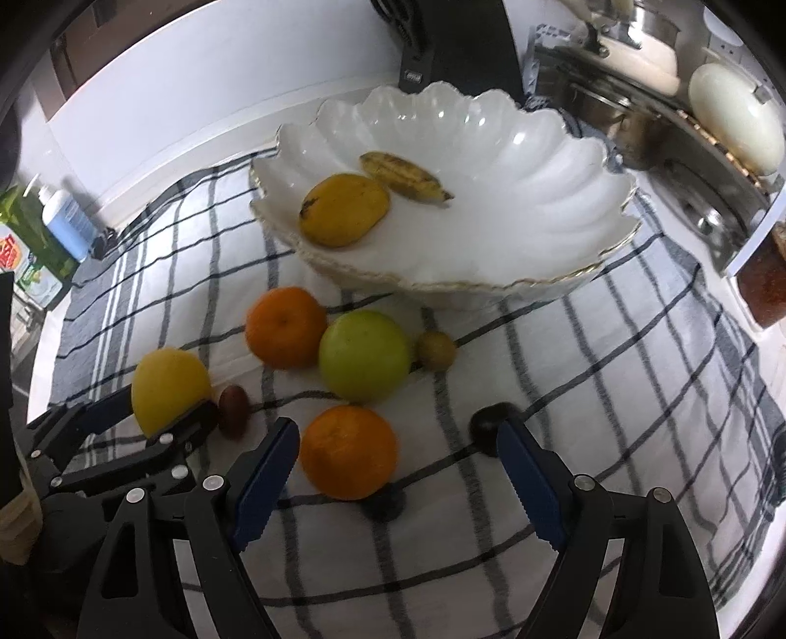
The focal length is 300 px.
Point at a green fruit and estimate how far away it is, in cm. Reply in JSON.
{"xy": [364, 349], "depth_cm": 13.9}
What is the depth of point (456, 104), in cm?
24.3
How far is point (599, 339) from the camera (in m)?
0.17
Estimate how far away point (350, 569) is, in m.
0.12
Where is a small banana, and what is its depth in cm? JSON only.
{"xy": [402, 176], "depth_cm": 20.9}
